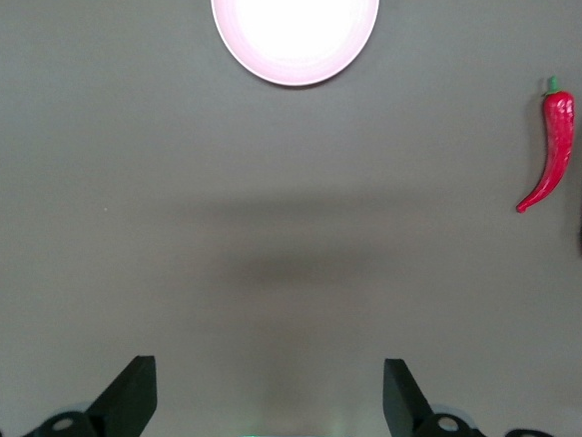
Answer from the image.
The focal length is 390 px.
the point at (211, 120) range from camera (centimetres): 51.2
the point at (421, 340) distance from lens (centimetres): 58.4
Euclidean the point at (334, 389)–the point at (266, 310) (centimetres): 17.4
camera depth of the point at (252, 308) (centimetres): 58.1
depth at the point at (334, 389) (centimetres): 61.2
